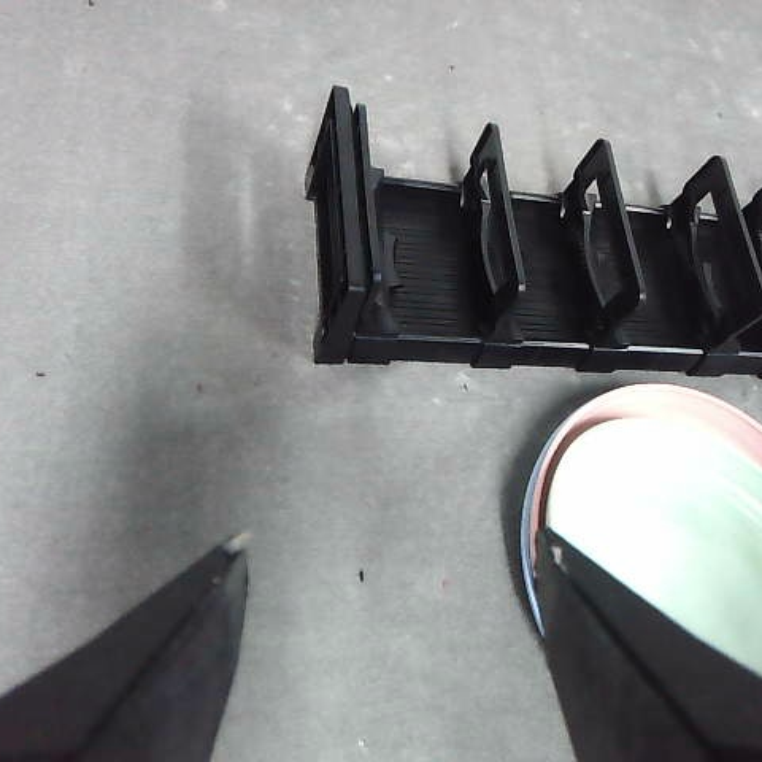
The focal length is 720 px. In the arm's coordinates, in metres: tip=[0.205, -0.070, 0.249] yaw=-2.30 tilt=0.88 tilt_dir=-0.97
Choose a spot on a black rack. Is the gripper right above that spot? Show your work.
Black rack: at (588, 278)
Spot straight below the gripper: (253, 686)
Error right in the image ≈ 0.174 m
Error up in the image ≈ 0.225 m
Image right, in the arm's axes = (cos(yaw), sin(yaw)) = (cos(-2.30), sin(-2.30)) = (-0.666, -0.746)
Image up, in the arm's axes = (-sin(yaw), cos(yaw)) = (0.746, -0.666)
Move = error right × image right + error up × image up = 0.174 × (-0.666, -0.746) + 0.225 × (0.746, -0.666) = (0.052, -0.280) m
Goal = tip + move = (0.205, -0.070) + (0.052, -0.280) = (0.257, -0.350) m
Distance to move = √(0.052² + (-0.280)²) = 0.285 m
Lined up (within 0.02 m)? 0.285 ≥ 0.02, so no
